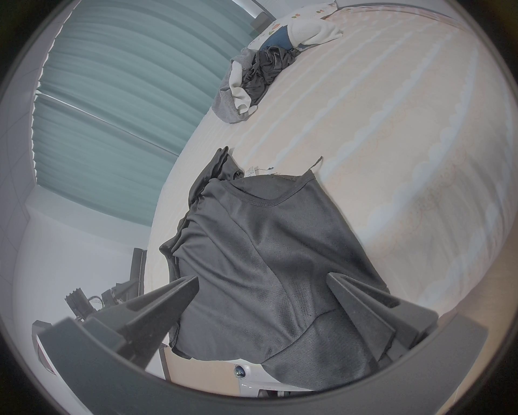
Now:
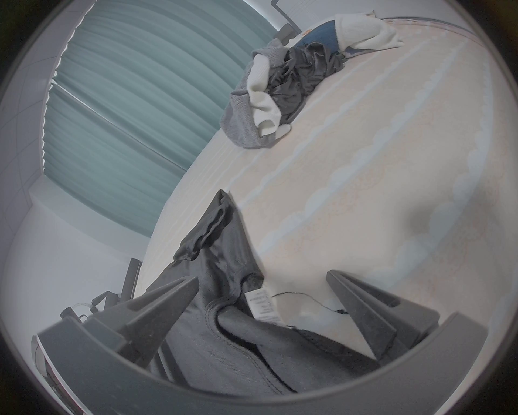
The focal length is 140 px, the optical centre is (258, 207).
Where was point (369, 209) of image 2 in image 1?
[281, 133]
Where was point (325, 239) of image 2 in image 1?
[266, 149]
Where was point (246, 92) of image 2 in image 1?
[229, 88]
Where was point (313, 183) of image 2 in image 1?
[264, 131]
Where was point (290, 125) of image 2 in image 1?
[257, 105]
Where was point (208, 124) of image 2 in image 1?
[195, 109]
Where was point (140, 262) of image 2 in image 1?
[143, 251]
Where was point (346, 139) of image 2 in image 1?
[280, 109]
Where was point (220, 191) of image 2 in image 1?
[218, 149]
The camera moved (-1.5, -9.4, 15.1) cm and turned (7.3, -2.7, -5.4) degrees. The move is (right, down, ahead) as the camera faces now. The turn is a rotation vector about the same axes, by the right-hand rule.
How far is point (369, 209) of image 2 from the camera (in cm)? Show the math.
Same point in image 1: (281, 133)
Lens distortion: too large to triangulate
Depth ≈ 8.1 cm
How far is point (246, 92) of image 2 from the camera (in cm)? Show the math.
Same point in image 1: (229, 88)
Lens distortion: too large to triangulate
Depth ≈ 18.4 cm
